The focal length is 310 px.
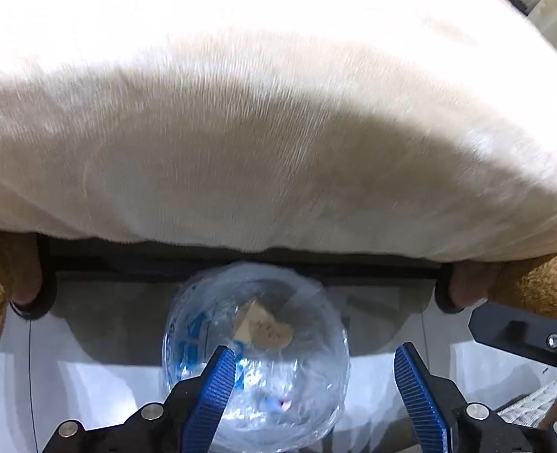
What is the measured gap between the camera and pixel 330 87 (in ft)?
0.405

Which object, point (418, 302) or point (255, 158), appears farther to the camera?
point (418, 302)

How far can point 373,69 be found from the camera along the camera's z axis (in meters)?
0.127

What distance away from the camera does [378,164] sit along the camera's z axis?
15.6 cm

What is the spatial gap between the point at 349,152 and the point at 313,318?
33.3 cm

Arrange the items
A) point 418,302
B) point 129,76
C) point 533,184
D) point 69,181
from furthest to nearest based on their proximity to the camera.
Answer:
point 418,302 → point 533,184 → point 69,181 → point 129,76

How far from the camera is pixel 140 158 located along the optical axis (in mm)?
137

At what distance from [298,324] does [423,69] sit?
0.411 meters

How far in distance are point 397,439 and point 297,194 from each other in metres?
0.562

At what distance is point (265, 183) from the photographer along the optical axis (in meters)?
0.163

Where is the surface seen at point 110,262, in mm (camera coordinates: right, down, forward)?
(-249, 44, 410)

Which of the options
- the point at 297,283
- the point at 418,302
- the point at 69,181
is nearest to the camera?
the point at 69,181

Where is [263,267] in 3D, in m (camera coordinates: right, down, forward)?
(-0.020, 0.051, 0.392)

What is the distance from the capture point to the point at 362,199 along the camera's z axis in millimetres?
184

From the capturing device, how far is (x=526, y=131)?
0.155 metres

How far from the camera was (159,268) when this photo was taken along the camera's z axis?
1.386 feet

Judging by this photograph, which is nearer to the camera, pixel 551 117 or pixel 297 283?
pixel 551 117

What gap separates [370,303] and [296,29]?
545mm

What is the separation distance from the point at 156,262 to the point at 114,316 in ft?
0.479

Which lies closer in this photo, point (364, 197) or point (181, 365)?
point (364, 197)

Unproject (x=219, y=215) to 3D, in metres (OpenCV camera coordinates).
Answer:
(-0.036, -0.007, 0.189)

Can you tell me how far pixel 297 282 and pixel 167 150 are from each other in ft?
1.007

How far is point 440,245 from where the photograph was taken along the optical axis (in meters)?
0.255
